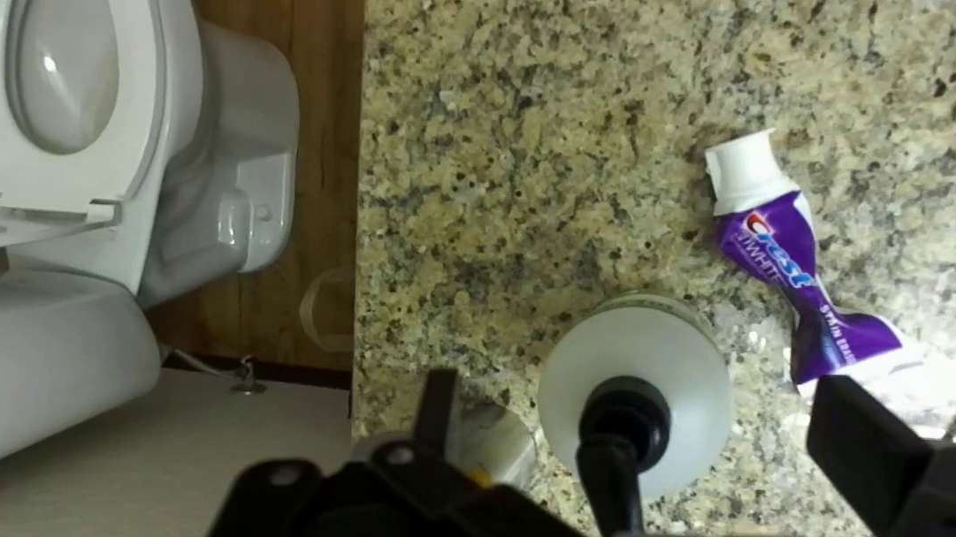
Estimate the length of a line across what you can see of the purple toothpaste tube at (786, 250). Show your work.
Real size ≈ 11.2 cm
Edge pixels: (726, 142), (850, 365)
Apparent size = √((850 - 726)² + (365 - 142)²) = 255 px
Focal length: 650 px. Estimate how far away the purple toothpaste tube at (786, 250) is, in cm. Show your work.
Depth = focal length · real size / apparent size = 650 · 11.2 / 255 = 28.5 cm
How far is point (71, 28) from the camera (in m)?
0.979
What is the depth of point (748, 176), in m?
0.285
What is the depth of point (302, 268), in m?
1.318
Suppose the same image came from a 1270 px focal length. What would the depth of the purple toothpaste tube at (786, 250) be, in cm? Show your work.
Depth = focal length · real size / apparent size = 1270 · 11.2 / 255 = 55.8 cm
